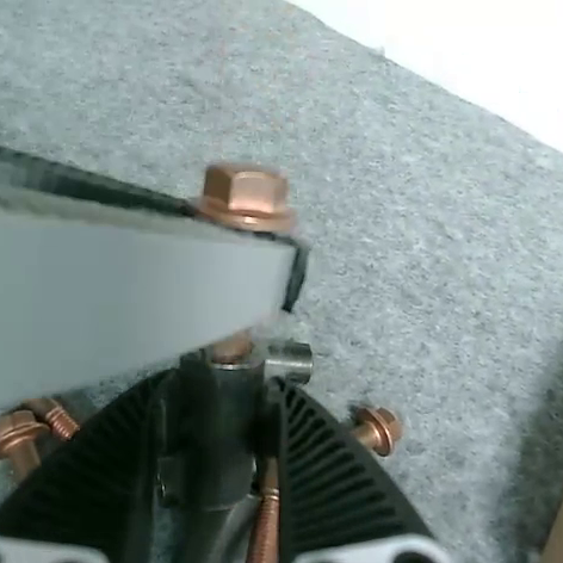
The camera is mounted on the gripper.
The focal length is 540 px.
### Tell me the distance between the camera and the dark sleeve.
(a) 24 centimeters (b) 12 centimeters (c) 17 centimeters
(b) 12 centimeters

### Guess how far the bolt is from the lens.
(a) 21 centimeters (b) 9 centimeters
(b) 9 centimeters

